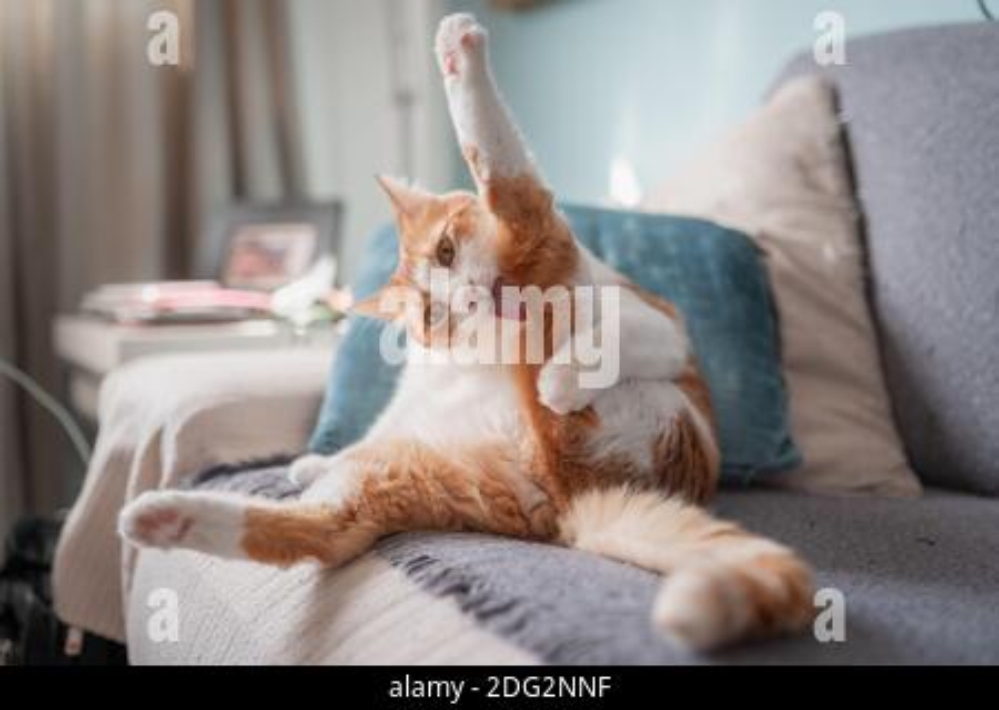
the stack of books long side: 0.8 ft
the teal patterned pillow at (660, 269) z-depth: 5.7 ft
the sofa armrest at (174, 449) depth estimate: 5.5 ft
